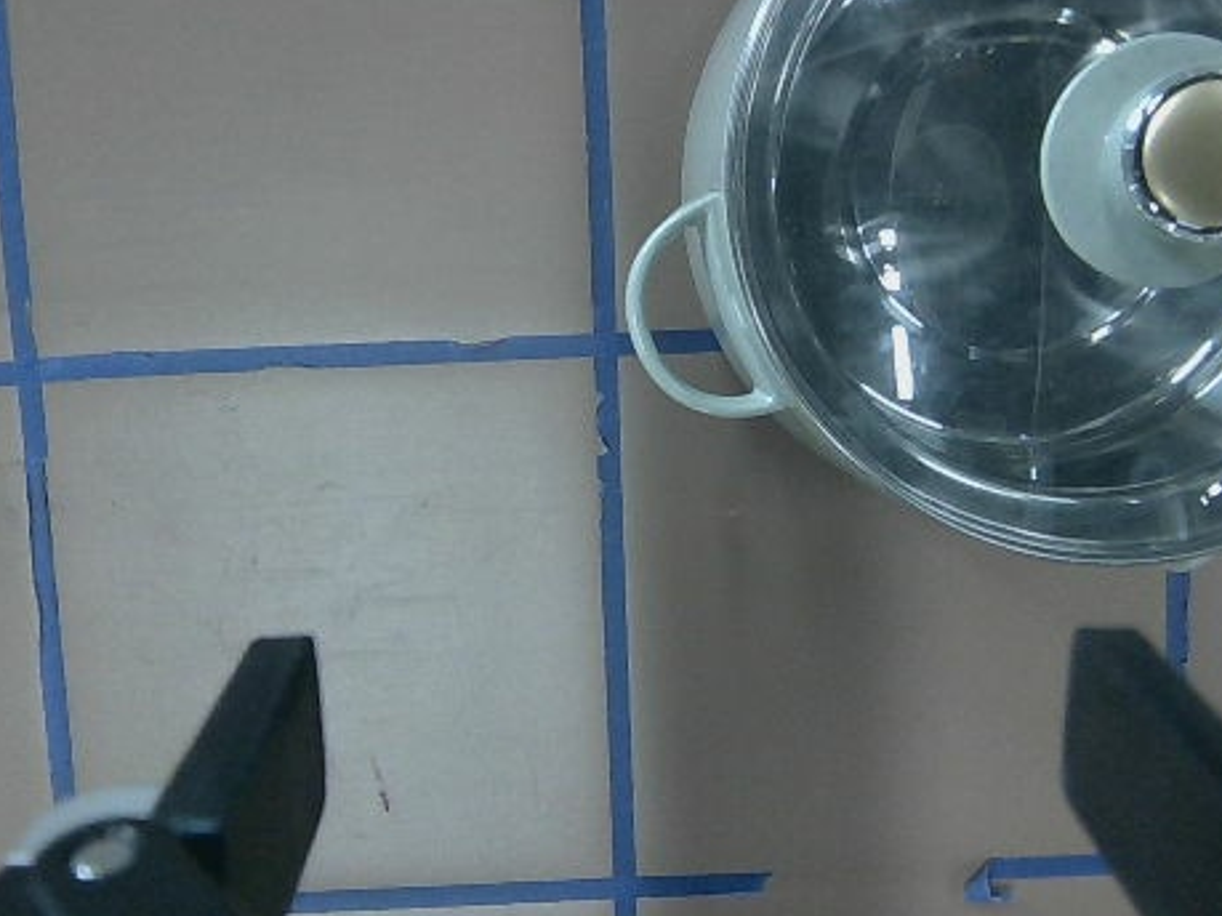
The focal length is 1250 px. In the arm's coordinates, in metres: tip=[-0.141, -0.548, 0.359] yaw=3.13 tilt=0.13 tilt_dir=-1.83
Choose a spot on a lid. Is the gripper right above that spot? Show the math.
Lid: pixel (1079, 171)
Going straight down, the gripper lands at: (624, 391)
Gap right in the picture ≈ 0.120 m
Gap up in the picture ≈ 0.074 m
Picture right, in the arm's axes = (cos(yaw), sin(yaw)) = (cos(3.13), sin(3.13)) = (-1.000, 0.012)
Picture up, in the arm's axes = (-sin(yaw), cos(yaw)) = (-0.012, -1.000)
Move = gap right × picture right + gap up × picture up = 0.120 × (-1.000, 0.012) + 0.074 × (-0.012, -1.000) = (-0.121, -0.073) m
Target = tip + move = (-0.141, -0.548) + (-0.121, -0.073) = (-0.262, -0.621) m
Distance to move = √((-0.121)² + (-0.073)²) = 0.141 m
Lined up (within 0.02 m)? 0.141 ≥ 0.02, so no
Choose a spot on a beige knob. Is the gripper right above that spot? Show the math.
Beige knob: pixel (1215, 142)
Going straight down, the gripper lands at: (624, 391)
Gap right in the picture ≈ 0.148 m
Gap up in the picture ≈ 0.080 m
Picture right, in the arm's axes = (cos(yaw), sin(yaw)) = (cos(3.13), sin(3.13)) = (-1.000, 0.012)
Picture up, in the arm's axes = (-sin(yaw), cos(yaw)) = (-0.012, -1.000)
Move = gap right × picture right + gap up × picture up = 0.148 × (-1.000, 0.012) + 0.080 × (-0.012, -1.000) = (-0.149, -0.078) m
Target = tip + move = (-0.141, -0.548) + (-0.149, -0.078) = (-0.290, -0.626) m
Distance to move = √((-0.149)² + (-0.078)²) = 0.168 m
Lined up (within 0.02 m)? 0.168 ≥ 0.02, so no
